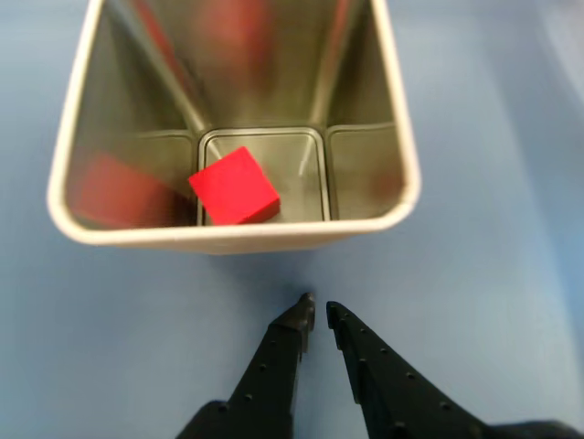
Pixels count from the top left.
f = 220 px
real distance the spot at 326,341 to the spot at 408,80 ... 7.5 in
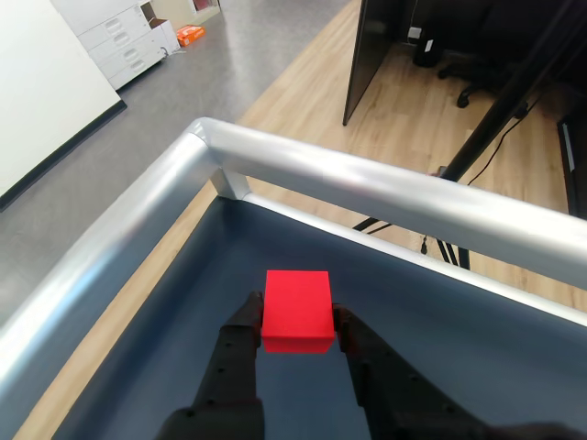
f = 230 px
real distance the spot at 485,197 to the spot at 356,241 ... 4.8 in
